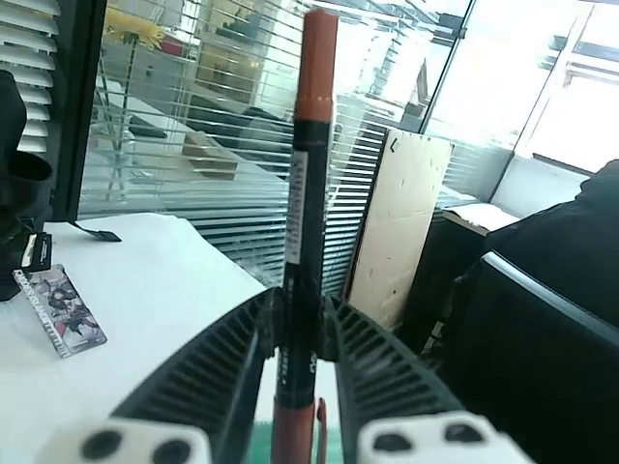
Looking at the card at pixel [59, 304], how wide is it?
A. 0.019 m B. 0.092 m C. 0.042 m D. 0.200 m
C. 0.042 m
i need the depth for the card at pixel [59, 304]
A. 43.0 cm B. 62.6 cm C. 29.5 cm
A. 43.0 cm
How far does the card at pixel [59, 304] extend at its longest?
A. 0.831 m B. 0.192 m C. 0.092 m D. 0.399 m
C. 0.092 m
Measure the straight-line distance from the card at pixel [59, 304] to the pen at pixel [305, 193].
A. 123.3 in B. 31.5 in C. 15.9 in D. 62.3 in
C. 15.9 in
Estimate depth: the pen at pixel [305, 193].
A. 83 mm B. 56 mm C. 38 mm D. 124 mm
D. 124 mm
